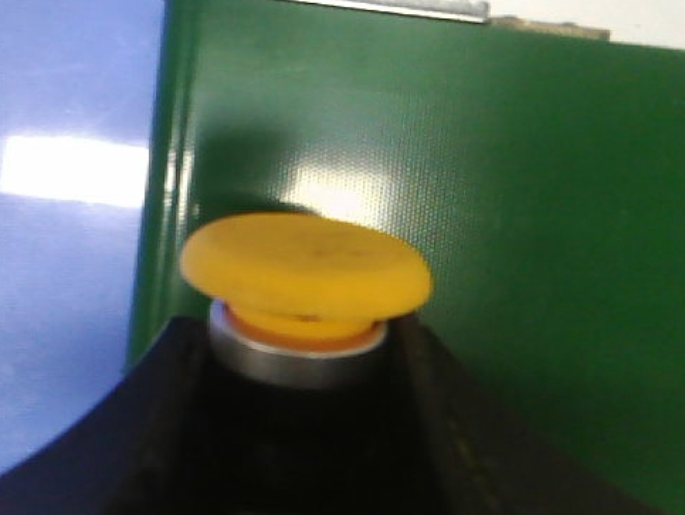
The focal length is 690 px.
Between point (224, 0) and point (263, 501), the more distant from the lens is point (224, 0).
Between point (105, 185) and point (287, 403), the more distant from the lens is point (105, 185).
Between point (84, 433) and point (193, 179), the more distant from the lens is point (193, 179).
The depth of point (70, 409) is 0.229 m.
